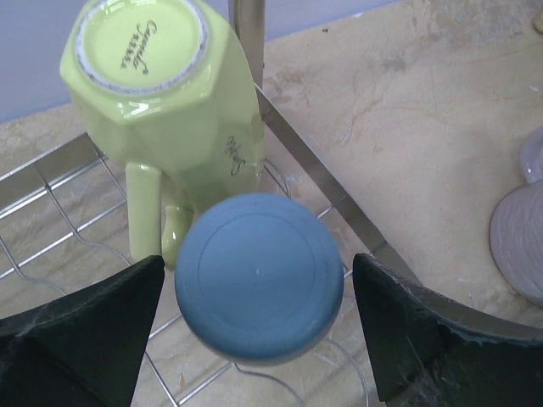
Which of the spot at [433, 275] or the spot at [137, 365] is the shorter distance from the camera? The spot at [137, 365].
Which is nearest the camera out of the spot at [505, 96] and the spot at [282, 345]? The spot at [282, 345].
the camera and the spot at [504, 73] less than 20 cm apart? No.
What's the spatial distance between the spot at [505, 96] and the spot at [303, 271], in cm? 32.2 cm.
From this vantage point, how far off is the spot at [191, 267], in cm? 10.4 cm.
